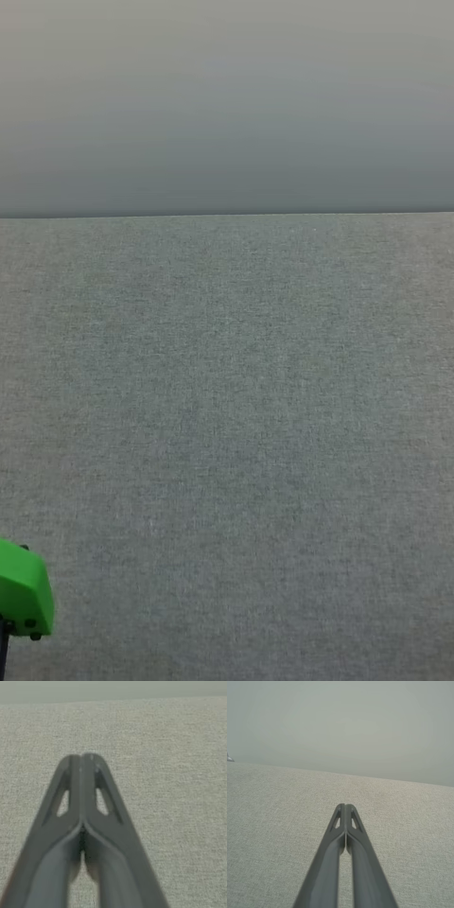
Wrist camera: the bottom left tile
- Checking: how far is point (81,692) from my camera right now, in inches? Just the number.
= 28
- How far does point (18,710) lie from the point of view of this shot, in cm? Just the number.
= 45
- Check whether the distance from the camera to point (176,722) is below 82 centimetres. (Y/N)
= Y
